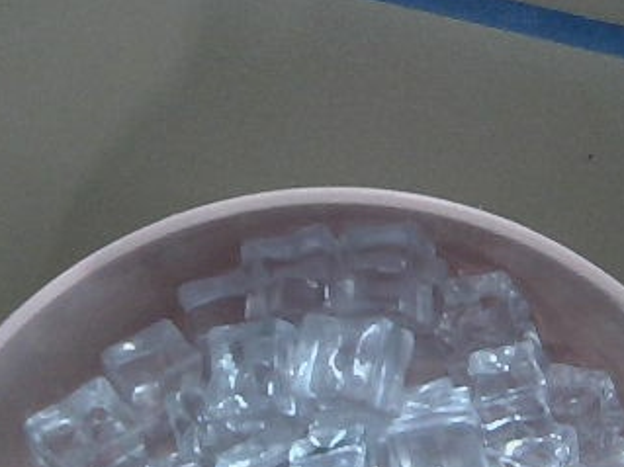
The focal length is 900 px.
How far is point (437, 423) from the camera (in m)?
0.228
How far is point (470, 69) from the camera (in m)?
0.290
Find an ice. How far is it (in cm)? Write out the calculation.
Position in the image: (351, 362)
Opposite edges: (294, 359), (405, 366)
Size in pixels = √((405 − 294)² + (366 − 359)²) = 111 px
True size ≈ 2.8 cm
Distance from the camera = focal length × true size / size in pixels = 900 × 2.8 / 111 = 22.7 cm
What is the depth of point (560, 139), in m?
0.290
